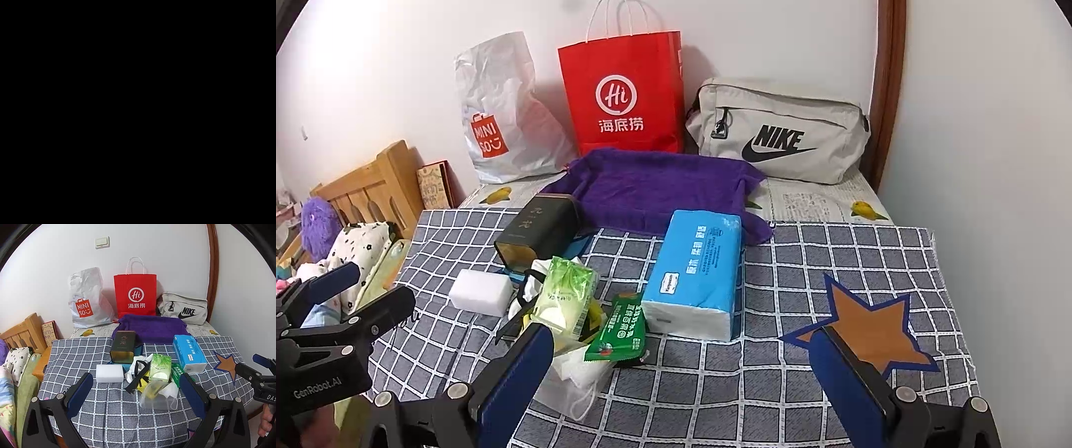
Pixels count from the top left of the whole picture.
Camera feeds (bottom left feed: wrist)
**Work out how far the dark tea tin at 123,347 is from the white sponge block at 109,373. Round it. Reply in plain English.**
Close to 10 centimeters.

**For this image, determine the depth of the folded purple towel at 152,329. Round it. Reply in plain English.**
Close to 53 centimeters.

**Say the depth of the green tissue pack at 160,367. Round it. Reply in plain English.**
It's 27 centimeters away.

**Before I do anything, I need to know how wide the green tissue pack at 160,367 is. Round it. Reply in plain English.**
About 6 centimeters.

